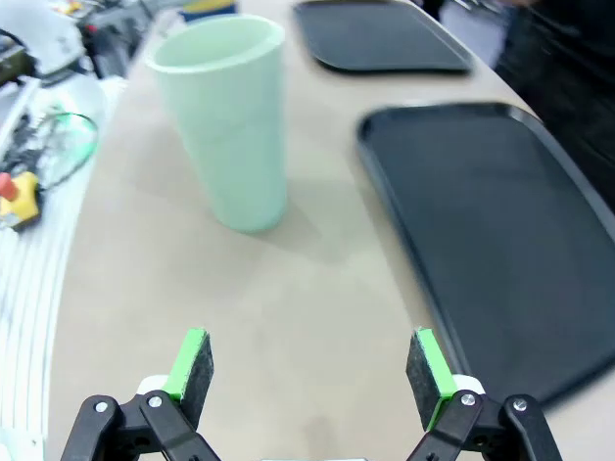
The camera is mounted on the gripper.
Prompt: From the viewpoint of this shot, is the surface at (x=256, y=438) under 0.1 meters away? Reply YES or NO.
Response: NO.

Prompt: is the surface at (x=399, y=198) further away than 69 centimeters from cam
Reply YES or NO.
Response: NO.

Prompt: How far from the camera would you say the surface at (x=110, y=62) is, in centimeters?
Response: ~153.3 centimeters.

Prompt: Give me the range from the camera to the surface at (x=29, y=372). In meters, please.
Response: ~0.353 meters.

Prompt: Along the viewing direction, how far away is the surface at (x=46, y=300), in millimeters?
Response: ~419 millimeters.

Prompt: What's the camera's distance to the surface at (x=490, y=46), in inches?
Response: ~101.0 inches.

